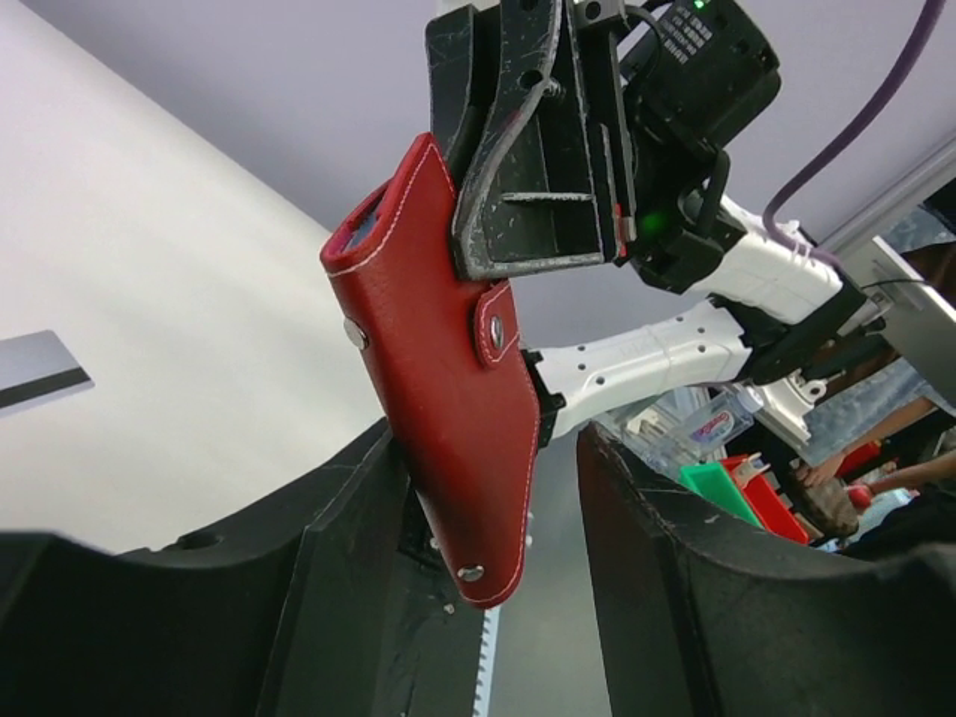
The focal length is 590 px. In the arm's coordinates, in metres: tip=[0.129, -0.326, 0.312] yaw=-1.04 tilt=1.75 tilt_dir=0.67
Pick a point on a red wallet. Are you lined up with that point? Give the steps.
Red wallet: pixel (436, 335)
Where the gripper would land if lowered straight down: (488, 435)
Error right in the picture ≈ -0.027 m
Error up in the picture ≈ 0.004 m
Picture right, in the arm's axes = (cos(yaw), sin(yaw)) = (cos(-1.04), sin(-1.04)) = (0.506, -0.862)
Picture up, in the arm's axes = (-sin(yaw), cos(yaw)) = (0.862, 0.506)
Move = error right * picture right + error up * picture up = -0.027 * (0.506, -0.862) + 0.004 * (0.862, 0.506) = (-0.010, 0.025) m
Target = tip + move = (0.129, -0.326) + (-0.010, 0.025) = (0.119, -0.301) m
Length of the move = sqrt((-0.010)^2 + 0.025^2) = 0.027 m
Lined up (within 0.02 m)? 0.027 >= 0.02, so no
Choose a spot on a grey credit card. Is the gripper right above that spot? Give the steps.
Grey credit card: pixel (41, 372)
Where the gripper would land if lowered straight down: (488, 435)
Error right in the picture ≈ -0.166 m
Error up in the picture ≈ 0.191 m
Picture right, in the arm's axes = (cos(yaw), sin(yaw)) = (cos(-1.04), sin(-1.04)) = (0.506, -0.862)
Picture up, in the arm's axes = (-sin(yaw), cos(yaw)) = (0.862, 0.506)
Move = error right * picture right + error up * picture up = -0.166 * (0.506, -0.862) + 0.191 * (0.862, 0.506) = (0.081, 0.240) m
Target = tip + move = (0.129, -0.326) + (0.081, 0.240) = (0.210, -0.086) m
Length of the move = sqrt(0.081^2 + 0.240^2) = 0.253 m
Lined up (within 0.02 m)? 0.253 >= 0.02, so no
